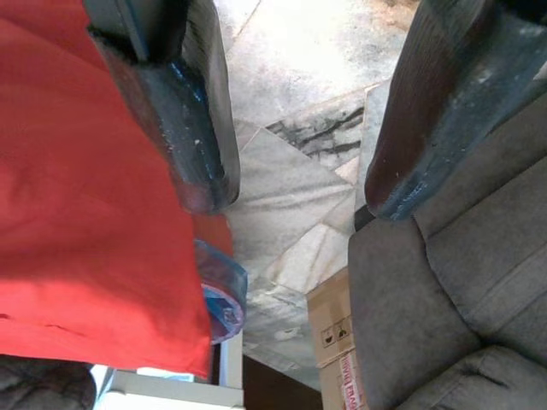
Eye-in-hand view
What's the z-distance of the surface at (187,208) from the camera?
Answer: The surface at (187,208) sits about 90 millimeters away.
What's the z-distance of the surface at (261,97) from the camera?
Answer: The surface at (261,97) sits about 674 millimeters away.
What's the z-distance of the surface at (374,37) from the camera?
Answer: The surface at (374,37) sits about 601 millimeters away.
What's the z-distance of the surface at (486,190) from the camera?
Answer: The surface at (486,190) sits about 590 millimeters away.
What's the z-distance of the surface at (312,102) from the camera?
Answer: The surface at (312,102) sits about 685 millimeters away.
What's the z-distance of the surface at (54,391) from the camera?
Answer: The surface at (54,391) sits about 307 millimeters away.
